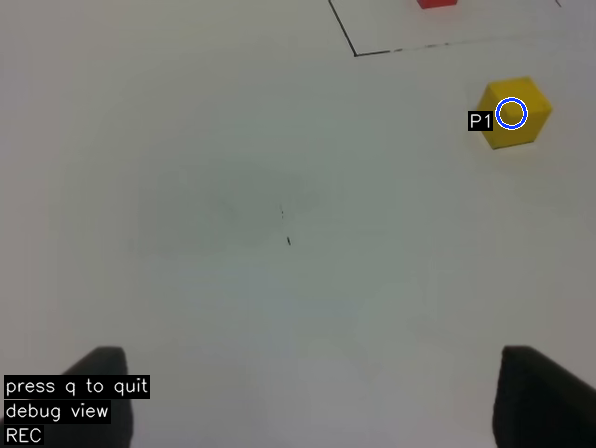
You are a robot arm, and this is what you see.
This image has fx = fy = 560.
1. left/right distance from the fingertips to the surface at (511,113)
It comes to 0.161 metres to the right.
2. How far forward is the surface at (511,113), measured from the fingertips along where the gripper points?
0.339 metres or so.
